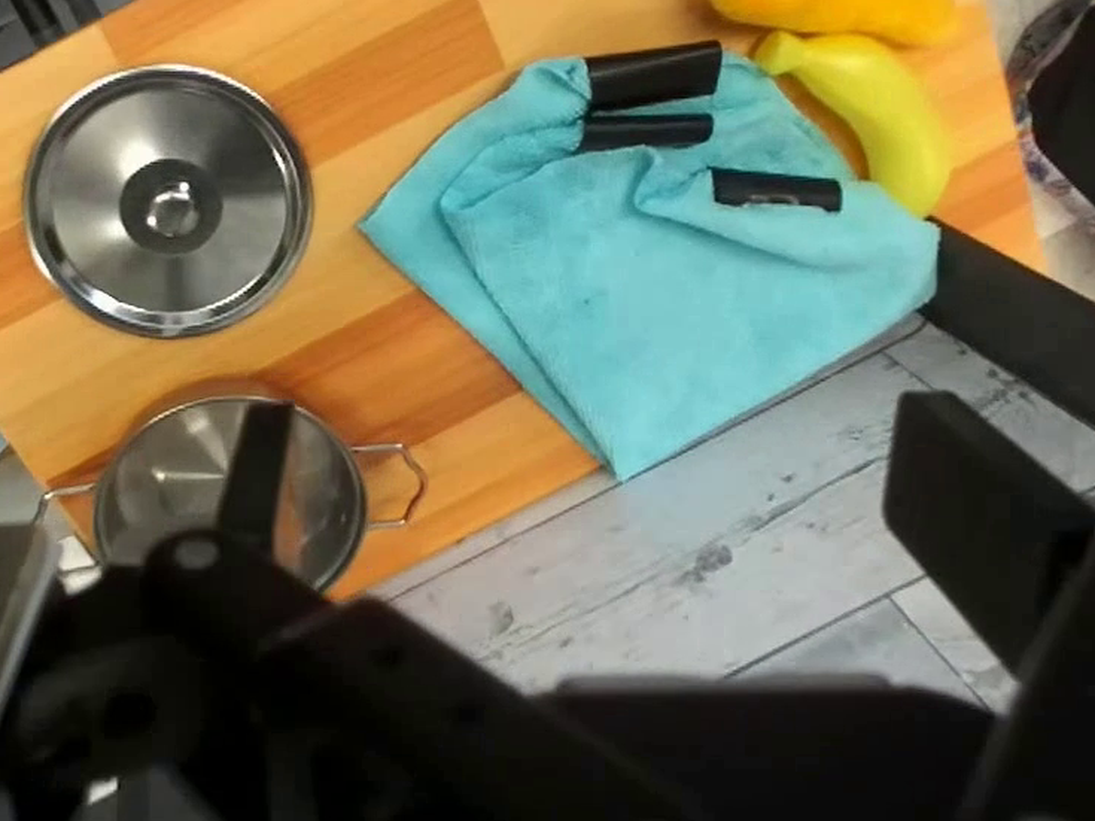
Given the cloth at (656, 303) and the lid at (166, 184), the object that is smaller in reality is the lid.
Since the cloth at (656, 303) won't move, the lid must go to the right in the image to meet it.
